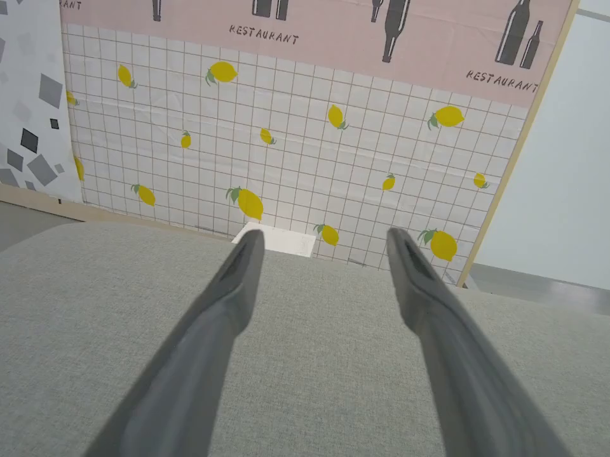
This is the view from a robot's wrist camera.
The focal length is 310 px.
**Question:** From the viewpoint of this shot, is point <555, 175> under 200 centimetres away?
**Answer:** Yes.

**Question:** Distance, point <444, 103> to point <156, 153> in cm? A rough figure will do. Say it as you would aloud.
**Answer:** Seventy-two centimetres.

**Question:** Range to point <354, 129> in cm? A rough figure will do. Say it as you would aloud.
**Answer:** Seventy-three centimetres.

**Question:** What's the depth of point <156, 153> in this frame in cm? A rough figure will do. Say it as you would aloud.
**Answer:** Eighty-three centimetres.

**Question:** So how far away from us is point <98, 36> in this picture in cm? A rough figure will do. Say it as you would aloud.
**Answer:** Seventy-two centimetres.

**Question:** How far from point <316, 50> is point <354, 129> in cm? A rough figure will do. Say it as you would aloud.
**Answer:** Nineteen centimetres.

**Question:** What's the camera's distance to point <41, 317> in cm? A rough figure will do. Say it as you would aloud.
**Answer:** Twenty-six centimetres.

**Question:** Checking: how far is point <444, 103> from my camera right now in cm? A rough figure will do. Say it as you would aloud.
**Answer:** Sixty-seven centimetres.

